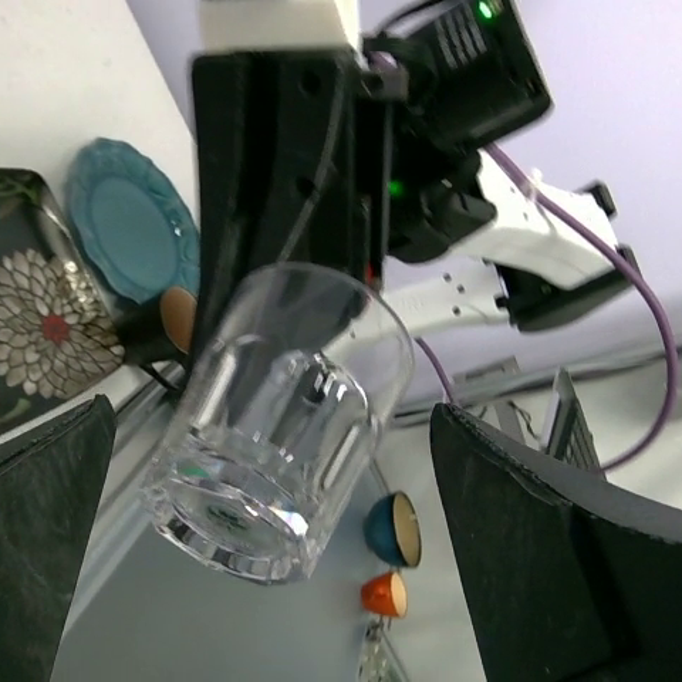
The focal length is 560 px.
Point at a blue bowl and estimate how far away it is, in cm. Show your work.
Position in the image: (390, 524)
Endpoints: (392, 493), (392, 566)
Apparent span = 566 - 493 = 73 px
True span ≈ 11.1 cm
Distance = focal length × true span / apparent span = 560 × 11.1 / 73 = 85.2 cm
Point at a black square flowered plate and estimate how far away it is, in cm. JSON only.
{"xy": [12, 333], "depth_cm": 43.5}
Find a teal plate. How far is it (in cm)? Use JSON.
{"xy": [131, 219], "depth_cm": 61.3}
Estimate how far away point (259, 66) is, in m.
0.187
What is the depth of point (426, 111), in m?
0.251
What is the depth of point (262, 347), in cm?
15.2
